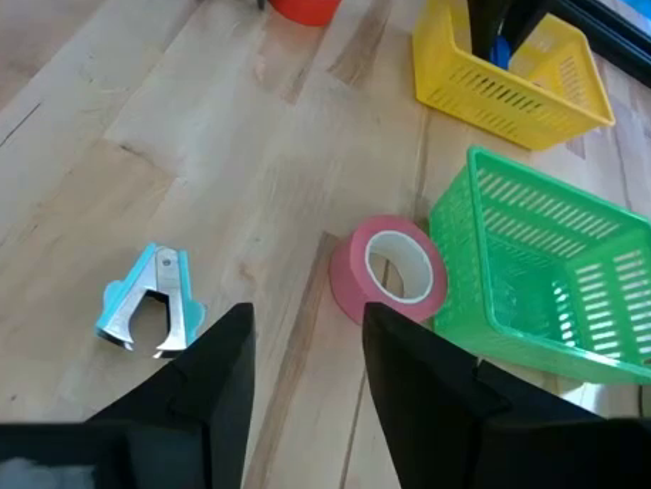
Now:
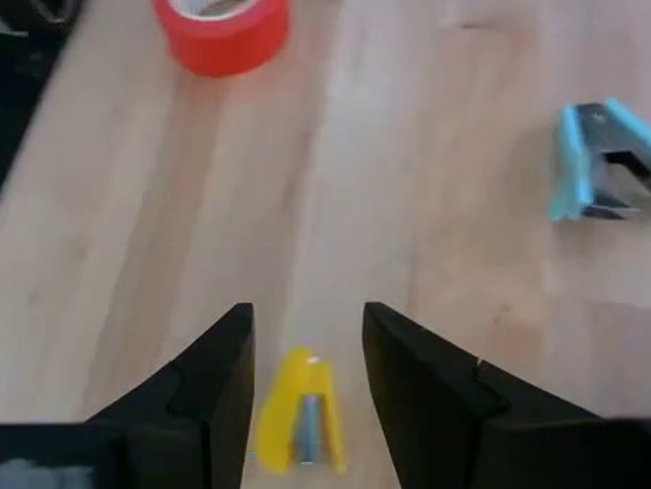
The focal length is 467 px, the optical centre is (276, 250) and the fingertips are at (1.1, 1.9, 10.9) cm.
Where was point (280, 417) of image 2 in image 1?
out of view
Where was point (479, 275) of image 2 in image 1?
[6, 364]
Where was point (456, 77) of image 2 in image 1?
[91, 185]
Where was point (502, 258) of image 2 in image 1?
[36, 355]
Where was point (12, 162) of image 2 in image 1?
out of view
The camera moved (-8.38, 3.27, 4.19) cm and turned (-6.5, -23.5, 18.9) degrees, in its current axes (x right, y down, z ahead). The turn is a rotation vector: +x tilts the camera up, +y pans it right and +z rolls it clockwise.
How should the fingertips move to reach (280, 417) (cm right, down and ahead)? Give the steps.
Same point in image 1: out of view, so can't triangulate
Depth by eye ≈ 16.1 cm
Right of the camera = (x - centre x) * depth / focal length = (280 - 276) * 16.1 / 467 = 0.1 cm
Down from the camera = (y - centre y) * depth / focal length = (417 - 250) * 16.1 / 467 = 5.8 cm
From the fingertips = (right, down, depth) - fingertips = (0.1, 5.8, 16.1) - (1.1, 1.9, 10.9) = (-1.0, 3.9, 5.2) cm
Between the fingers? no
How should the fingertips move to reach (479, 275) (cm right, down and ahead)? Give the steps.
Same point in image 1: (6, 364)
Lens distortion: small
With the camera's turn undone = (6, 364) rotated by (6.5, 23.5, -18.9) degrees = (258, 340)
Parallax in x = 258 - 479 = -221 px
Pixels from centre = 258 - 276 = -18 px
Depth = (focal length * move right - pixels from centre * move ahead) / parallax = (467 * (-8.38) - (-18) * 4.19) / (-221) = (-3913.46 - (-75.42)) / (-221) = -3838.04 / (-221) = 17.4 cm
Right of the camera = (x - centre x) * depth / focal length = (479 - 276) * 17.4 / 467 = 7.6 cm
Down from the camera = (y - centre y) * depth / focal length = (275 - 250) * 17.4 / 467 = 0.9 cm
From the fingertips = (right, down, depth) - fingertips = (7.6, 0.9, 17.4) - (1.1, 1.9, 10.9) = (6.5, -1.0, 6.5) cm
Between the fingers? no
